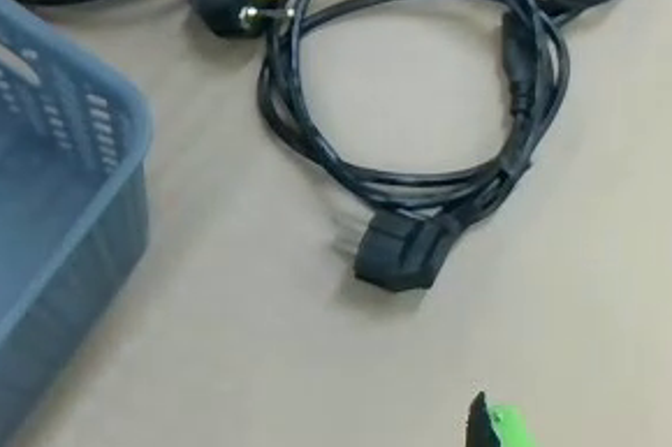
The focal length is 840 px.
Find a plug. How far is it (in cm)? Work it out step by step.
Location: (404, 251)
Opposite edges: (357, 248), (445, 255)
Size in the image = √((445 − 357)² + (255 − 248)²) = 88 px
Actual size ≈ 4.1 cm
Depth = focal length × actual size ÷ size in the image = 840 × 4.1 ÷ 88 = 39.1 cm
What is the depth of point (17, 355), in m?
0.296
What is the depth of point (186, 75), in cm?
42.9
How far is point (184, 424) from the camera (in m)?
0.383
